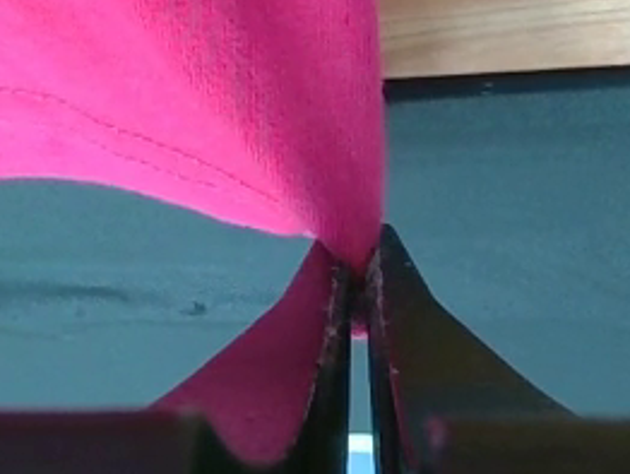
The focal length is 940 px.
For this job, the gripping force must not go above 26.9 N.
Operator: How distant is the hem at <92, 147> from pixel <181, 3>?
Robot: 50 mm
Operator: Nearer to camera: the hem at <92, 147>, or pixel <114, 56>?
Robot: pixel <114, 56>
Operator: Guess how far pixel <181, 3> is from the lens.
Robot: 131 mm
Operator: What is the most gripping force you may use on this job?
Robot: You may use at most 26.9 N of gripping force.
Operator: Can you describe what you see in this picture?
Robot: A bright pink piece of stitched fabric is pinched between two dark gripper fingers above a blue-grey surface, with a strip of light wood at the top right.
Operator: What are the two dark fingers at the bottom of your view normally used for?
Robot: They are used for gripping and holding objects.
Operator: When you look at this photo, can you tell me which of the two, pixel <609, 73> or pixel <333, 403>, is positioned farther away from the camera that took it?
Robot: pixel <609, 73>
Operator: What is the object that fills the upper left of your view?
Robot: A bright pink piece of fabric
